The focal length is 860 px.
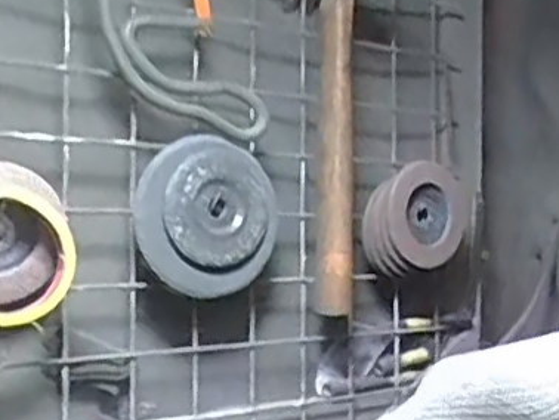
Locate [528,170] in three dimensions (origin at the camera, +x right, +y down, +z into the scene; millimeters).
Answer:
(293, -46, 1003)

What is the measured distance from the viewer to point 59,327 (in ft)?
2.121

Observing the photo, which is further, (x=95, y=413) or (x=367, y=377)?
(x=367, y=377)

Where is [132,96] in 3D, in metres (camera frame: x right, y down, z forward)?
(-0.111, -0.085, 0.661)

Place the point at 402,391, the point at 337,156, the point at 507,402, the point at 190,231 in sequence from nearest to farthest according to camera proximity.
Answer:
1. the point at 507,402
2. the point at 190,231
3. the point at 337,156
4. the point at 402,391

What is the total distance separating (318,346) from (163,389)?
0.150 m

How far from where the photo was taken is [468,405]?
21.0 cm

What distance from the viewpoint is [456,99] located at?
84.5 centimetres

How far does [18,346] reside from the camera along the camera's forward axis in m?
0.637

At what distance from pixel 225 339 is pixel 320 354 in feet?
0.351

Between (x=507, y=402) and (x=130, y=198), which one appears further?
(x=130, y=198)

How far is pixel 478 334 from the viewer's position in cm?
86.9

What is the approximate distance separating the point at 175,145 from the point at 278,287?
169mm

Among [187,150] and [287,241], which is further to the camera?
[287,241]

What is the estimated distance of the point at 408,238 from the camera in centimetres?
75.8

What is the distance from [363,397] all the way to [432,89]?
30.1 cm

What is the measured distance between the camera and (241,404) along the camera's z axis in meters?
0.720

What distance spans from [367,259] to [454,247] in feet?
0.280

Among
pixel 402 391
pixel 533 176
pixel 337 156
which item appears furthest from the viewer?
pixel 533 176

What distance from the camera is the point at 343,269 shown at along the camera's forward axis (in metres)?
0.727

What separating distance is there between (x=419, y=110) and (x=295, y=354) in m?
0.262

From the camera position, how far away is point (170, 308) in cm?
68.0

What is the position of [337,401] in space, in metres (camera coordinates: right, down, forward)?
(0.052, 0.172, 0.770)
